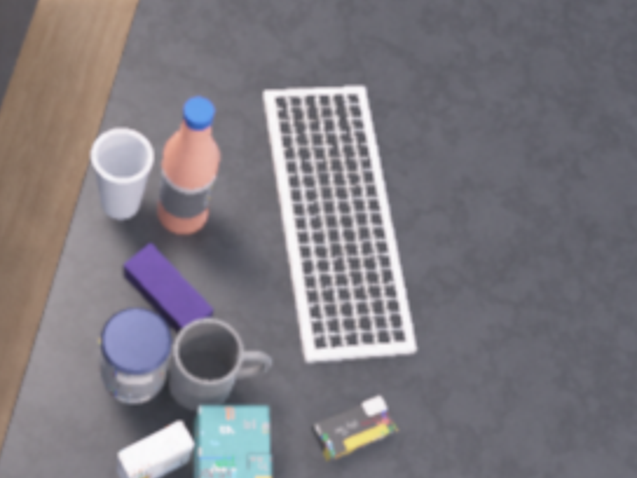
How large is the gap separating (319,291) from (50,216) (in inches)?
32.86

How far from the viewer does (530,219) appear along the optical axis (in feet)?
4.59

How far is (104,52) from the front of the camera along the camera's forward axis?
2.12 meters

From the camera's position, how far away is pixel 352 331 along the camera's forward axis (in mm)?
1272

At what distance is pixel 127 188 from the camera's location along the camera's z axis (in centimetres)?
120.8

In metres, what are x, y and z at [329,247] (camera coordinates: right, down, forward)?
(0.012, 0.010, 1.312)

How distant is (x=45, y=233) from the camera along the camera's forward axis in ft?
6.37

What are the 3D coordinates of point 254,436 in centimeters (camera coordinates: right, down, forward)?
(-6.8, 20.8, 114.2)

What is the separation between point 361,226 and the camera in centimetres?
133.2

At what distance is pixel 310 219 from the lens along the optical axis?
1.32 metres

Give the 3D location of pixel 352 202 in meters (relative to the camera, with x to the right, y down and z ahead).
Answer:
(0.041, -0.044, 1.341)

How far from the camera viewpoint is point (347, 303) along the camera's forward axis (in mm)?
1283

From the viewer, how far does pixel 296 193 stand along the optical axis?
133.2 cm

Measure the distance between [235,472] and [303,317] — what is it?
0.721ft

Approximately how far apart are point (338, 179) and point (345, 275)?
128 mm
